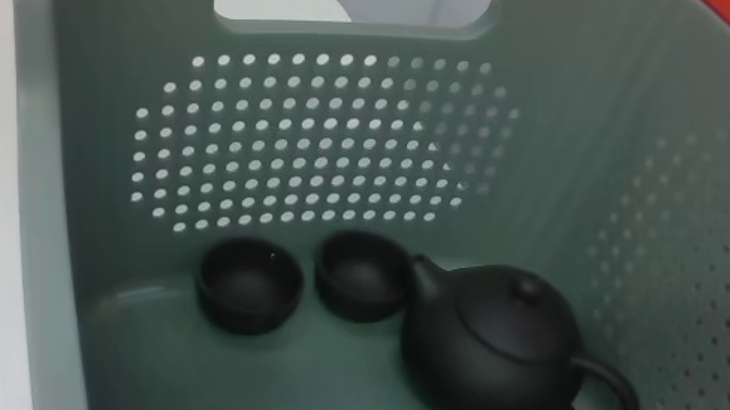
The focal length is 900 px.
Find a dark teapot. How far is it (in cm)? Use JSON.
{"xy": [494, 356], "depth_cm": 37.8}
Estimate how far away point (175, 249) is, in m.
0.412
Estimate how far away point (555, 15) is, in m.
0.370
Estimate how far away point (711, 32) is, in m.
0.342
